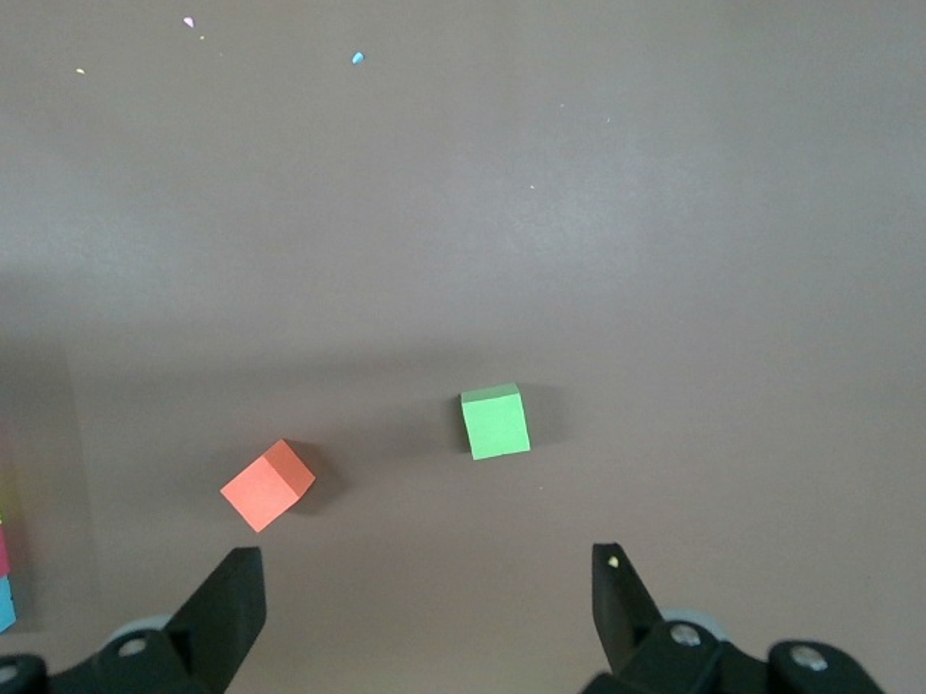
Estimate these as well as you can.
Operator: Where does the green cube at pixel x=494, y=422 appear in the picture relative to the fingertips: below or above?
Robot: above
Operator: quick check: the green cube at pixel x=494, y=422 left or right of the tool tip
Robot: right
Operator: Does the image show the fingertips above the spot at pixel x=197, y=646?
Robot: yes
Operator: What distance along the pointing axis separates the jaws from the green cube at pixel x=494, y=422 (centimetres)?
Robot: 39.0cm
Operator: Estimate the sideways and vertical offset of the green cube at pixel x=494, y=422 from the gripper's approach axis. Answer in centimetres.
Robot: right 4.2cm, down 5.9cm
